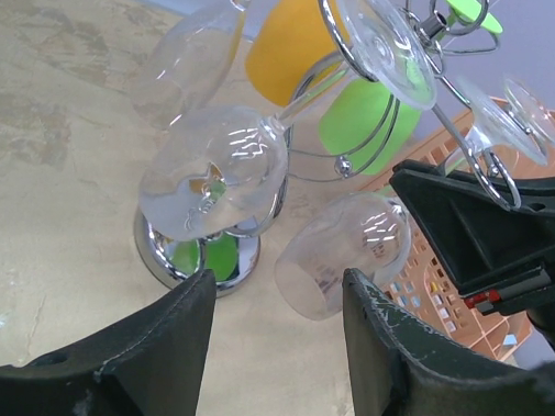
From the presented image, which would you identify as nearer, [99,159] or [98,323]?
[98,323]

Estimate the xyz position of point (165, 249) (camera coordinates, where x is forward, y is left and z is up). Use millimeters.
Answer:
(443, 114, -43)

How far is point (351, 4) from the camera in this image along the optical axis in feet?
0.57

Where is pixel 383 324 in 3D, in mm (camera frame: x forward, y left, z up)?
(92, -23, -25)

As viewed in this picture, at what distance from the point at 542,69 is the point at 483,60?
12.6 cm

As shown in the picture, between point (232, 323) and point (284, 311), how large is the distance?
74 mm

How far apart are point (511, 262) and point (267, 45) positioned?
26.5cm

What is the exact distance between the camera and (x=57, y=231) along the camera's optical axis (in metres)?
0.41

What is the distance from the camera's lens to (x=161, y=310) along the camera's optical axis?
104 mm

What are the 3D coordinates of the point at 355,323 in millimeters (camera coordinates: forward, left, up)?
(113, -21, -31)

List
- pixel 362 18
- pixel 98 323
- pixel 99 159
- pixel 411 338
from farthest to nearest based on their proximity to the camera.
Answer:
pixel 99 159
pixel 98 323
pixel 362 18
pixel 411 338

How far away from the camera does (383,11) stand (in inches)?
7.54

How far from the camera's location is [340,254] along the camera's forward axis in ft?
0.92

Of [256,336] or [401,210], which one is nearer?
[401,210]

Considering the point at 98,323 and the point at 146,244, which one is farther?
the point at 146,244

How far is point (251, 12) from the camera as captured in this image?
0.74 m

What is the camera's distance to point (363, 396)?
101mm

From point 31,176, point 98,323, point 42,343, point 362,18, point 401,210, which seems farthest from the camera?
point 31,176

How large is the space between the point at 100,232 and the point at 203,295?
34.1cm

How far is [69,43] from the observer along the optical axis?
521 millimetres

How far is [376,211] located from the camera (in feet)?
0.89

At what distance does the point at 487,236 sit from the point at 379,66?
0.440 ft

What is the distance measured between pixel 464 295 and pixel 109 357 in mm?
227
